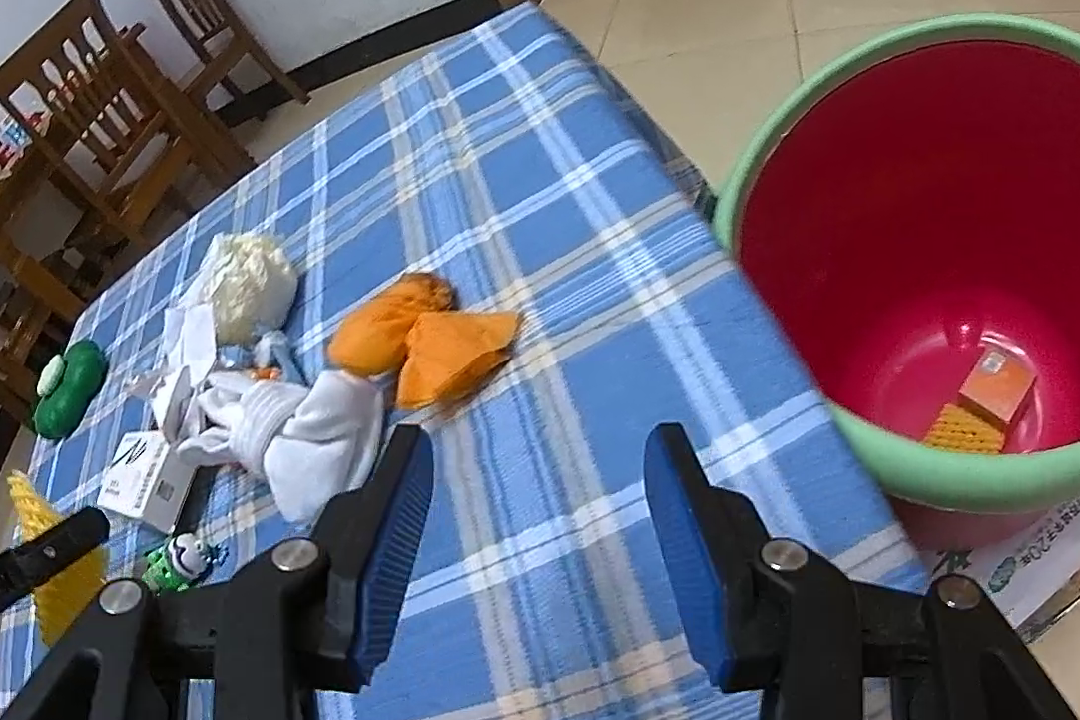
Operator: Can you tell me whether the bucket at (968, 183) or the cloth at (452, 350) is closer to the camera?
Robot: the cloth
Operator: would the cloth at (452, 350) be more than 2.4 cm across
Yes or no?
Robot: yes
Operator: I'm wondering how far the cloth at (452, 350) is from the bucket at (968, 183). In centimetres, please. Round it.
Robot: about 33 cm
